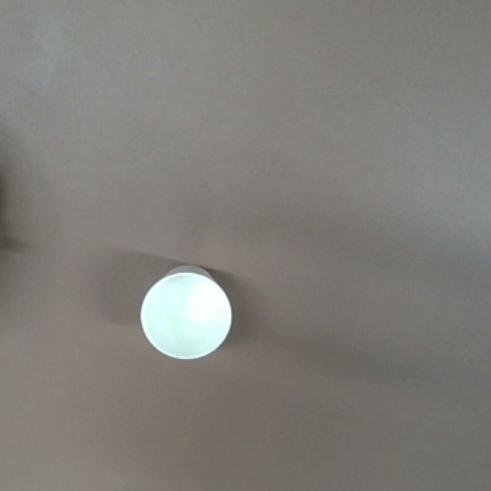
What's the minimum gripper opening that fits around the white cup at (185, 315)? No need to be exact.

roughly 76 mm

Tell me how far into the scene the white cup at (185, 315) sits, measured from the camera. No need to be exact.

Its depth is about 480 mm.

